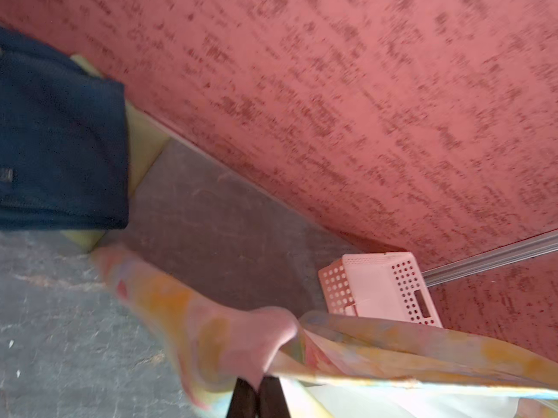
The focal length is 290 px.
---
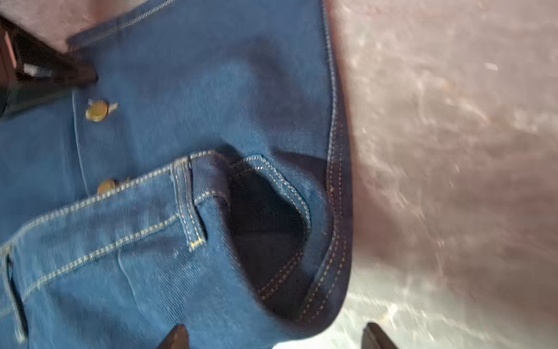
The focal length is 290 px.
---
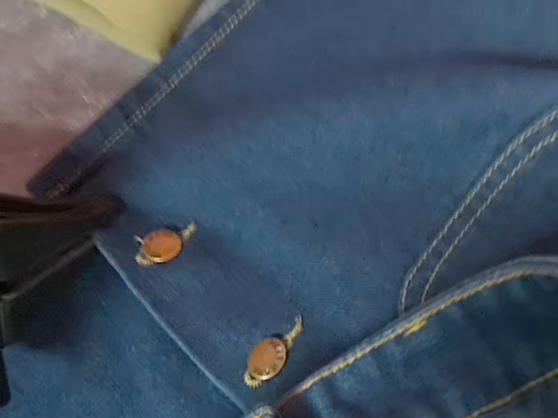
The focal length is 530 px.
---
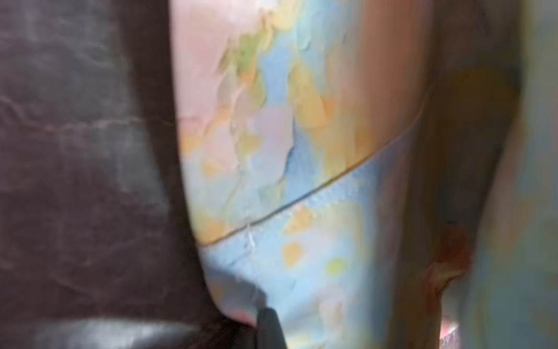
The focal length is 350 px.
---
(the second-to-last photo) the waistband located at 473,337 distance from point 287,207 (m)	0.102
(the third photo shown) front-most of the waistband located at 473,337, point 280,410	waistband located at 473,337
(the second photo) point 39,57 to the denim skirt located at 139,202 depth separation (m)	0.057
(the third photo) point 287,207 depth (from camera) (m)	0.236
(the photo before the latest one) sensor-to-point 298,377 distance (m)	0.202
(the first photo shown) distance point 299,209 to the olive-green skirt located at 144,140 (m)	0.397
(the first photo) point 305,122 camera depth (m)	0.531
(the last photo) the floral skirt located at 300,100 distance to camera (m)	0.087
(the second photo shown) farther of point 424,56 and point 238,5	point 238,5
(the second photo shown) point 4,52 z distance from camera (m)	0.207
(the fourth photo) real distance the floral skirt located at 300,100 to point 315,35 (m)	0.015
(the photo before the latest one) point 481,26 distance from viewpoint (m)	0.229
